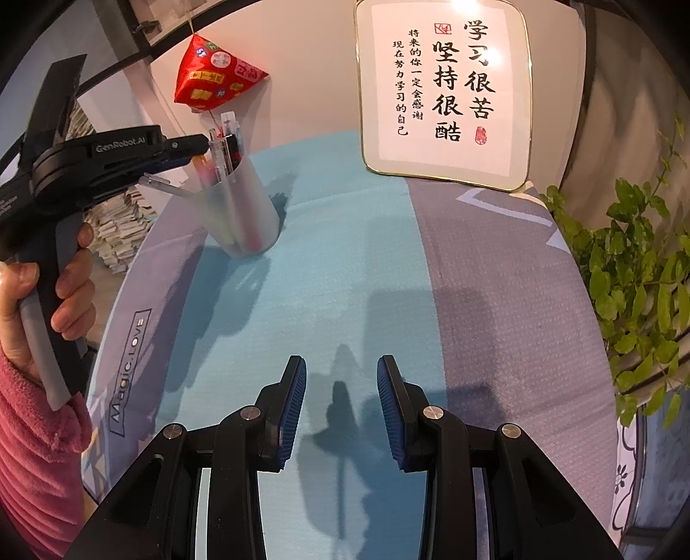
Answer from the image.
Assess if the framed calligraphy plaque near <444, 91> is at a larger distance from the camera than the spot at <319, 140>.

no

What's nearer the camera in this picture, the spot at <350, 98> or the spot at <440, 268>? Answer in a sentence.

Comparing how far the spot at <350, 98> and the spot at <440, 268> are from the camera, the nearer is the spot at <440, 268>.

Could you tell me how far apart the translucent pen cup near <248, 216> and the spot at <133, 287> really are? Answer in a sentence.

The spot at <133, 287> lies at a distance from the translucent pen cup near <248, 216> of about 0.239 m.

What's the straight distance from the spot at <387, 451> over to the framed calligraphy plaque near <444, 91>? Answer in a sentence.

The actual distance between the spot at <387, 451> and the framed calligraphy plaque near <444, 91> is close to 0.330 m.

What's the depth to the translucent pen cup near <248, 216>? Answer in a sentence.

The depth of the translucent pen cup near <248, 216> is 0.232 m.

Tell me the distance from the viewpoint to the spot at <133, 287>. Answer in a sentence.

As far as I can tell, the spot at <133, 287> is 0.303 m from the camera.

Find the real distance, not the image one, between the spot at <350, 98> and the spot at <319, 140>. Answer in a sentence.

The Euclidean distance from the spot at <350, 98> to the spot at <319, 140> measures 0.223 m.

Compute the depth of the spot at <387, 451> in camera coordinates. Answer in a sentence.

From the viewpoint of this photo, the spot at <387, 451> is 0.149 m away.

